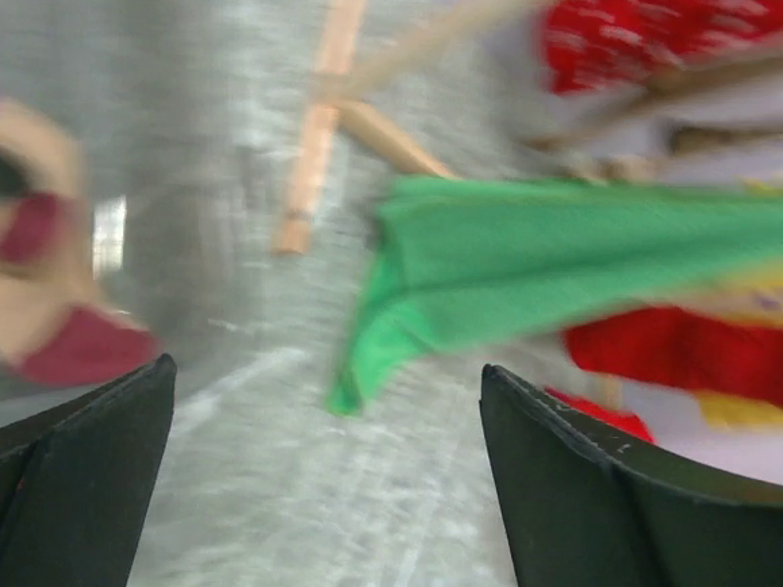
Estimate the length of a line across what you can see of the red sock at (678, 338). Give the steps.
Actual size ≈ 6.7 cm
Endpoints: (670, 385), (684, 311)
Apparent size = √((684 − 670)² + (385 − 311)²) = 75 px
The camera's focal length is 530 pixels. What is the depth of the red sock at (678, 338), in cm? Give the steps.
Distance = focal length × actual size ÷ apparent size = 530 × 6.7 ÷ 75 = 47.3 cm
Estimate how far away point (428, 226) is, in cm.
44.0
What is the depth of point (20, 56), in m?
0.29
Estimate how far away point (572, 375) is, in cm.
72.5
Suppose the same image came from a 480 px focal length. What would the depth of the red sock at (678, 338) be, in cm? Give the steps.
Distance = focal length × actual size ÷ apparent size = 480 × 6.7 ÷ 75 = 42.9 cm
